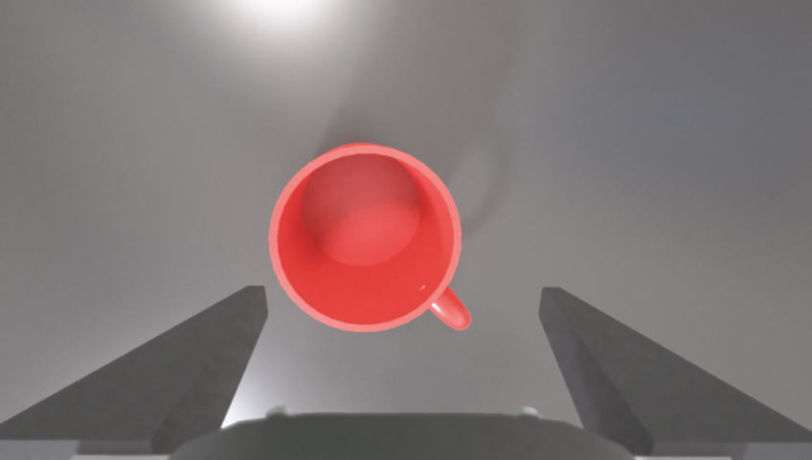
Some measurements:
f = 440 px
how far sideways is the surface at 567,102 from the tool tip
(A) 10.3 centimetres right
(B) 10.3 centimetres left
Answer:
(A) 10.3 centimetres right
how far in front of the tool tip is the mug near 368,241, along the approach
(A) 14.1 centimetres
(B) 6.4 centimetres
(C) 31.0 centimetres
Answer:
(A) 14.1 centimetres
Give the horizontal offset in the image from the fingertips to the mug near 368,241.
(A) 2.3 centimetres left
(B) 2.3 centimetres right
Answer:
(A) 2.3 centimetres left
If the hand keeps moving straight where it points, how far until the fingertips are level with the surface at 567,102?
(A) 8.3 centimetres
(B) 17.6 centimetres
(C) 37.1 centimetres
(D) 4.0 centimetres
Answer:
(B) 17.6 centimetres
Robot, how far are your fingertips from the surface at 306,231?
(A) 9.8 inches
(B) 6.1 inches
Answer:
(B) 6.1 inches
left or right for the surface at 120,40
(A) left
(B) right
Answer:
(A) left
